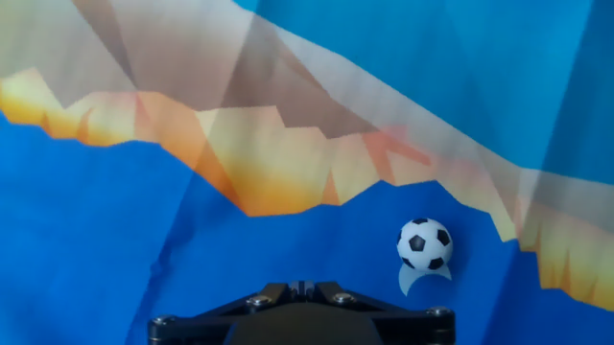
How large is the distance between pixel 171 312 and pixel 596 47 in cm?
36.0

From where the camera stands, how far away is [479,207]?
0.31m

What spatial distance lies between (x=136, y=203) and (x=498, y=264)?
26.3 cm

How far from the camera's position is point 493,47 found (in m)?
0.31

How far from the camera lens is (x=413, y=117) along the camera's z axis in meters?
0.31

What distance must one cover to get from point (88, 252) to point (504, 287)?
298 millimetres

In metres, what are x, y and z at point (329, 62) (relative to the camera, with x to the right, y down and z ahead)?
(0.014, -0.077, 0.317)

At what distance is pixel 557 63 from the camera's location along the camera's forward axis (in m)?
0.31

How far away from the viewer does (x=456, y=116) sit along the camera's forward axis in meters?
0.31

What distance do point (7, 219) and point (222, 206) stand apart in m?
0.16

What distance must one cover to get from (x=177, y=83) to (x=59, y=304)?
0.18 m

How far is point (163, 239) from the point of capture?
1.030 feet

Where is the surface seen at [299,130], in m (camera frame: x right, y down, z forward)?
(-0.008, -0.028, 0.315)

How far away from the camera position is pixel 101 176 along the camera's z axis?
0.32 m

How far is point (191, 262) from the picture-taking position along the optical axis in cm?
31.3

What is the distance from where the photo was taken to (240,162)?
315 mm

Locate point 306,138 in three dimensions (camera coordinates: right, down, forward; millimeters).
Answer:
(-3, -22, 315)

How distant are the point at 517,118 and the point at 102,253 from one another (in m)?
0.31
